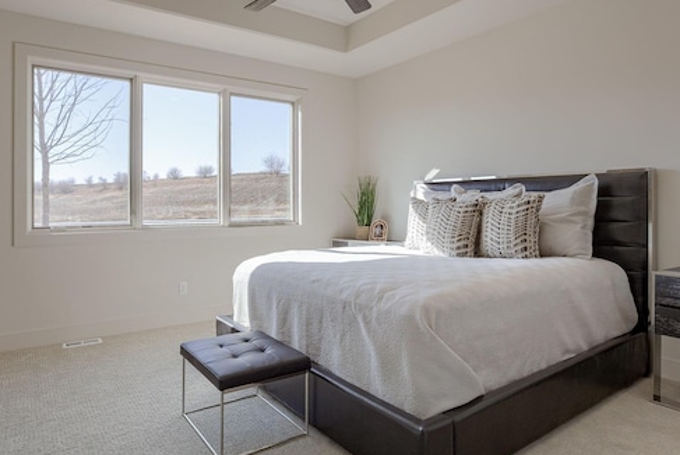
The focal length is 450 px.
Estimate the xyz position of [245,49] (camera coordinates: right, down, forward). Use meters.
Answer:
(-0.93, -1.73, 4.33)

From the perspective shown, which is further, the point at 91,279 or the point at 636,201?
the point at 91,279

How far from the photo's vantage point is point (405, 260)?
2.88m

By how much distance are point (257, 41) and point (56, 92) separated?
1775 mm

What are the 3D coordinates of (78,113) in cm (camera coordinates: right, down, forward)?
(-225, -98, 376)

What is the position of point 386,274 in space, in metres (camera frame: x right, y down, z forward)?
(0.23, 0.24, 2.31)

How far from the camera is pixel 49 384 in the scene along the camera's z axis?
9.00ft

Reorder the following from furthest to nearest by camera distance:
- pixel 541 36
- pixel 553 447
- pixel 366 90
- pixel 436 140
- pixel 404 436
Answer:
pixel 366 90 > pixel 436 140 > pixel 541 36 > pixel 553 447 > pixel 404 436

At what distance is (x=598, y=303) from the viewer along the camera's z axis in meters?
2.64

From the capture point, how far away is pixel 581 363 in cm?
234

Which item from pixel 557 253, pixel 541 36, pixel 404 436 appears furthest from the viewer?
pixel 541 36

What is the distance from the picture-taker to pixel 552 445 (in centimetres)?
212

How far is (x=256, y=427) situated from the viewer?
2258 mm

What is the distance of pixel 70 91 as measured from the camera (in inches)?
146

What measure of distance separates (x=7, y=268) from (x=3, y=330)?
471 mm

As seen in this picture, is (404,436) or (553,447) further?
(553,447)

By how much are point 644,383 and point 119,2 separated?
4.40 metres

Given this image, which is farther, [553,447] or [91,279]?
[91,279]

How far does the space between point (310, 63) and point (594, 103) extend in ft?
9.03

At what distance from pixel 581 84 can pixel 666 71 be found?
0.53m

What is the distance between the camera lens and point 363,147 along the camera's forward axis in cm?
543

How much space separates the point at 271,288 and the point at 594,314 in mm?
1809

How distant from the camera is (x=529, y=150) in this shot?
3.78 meters
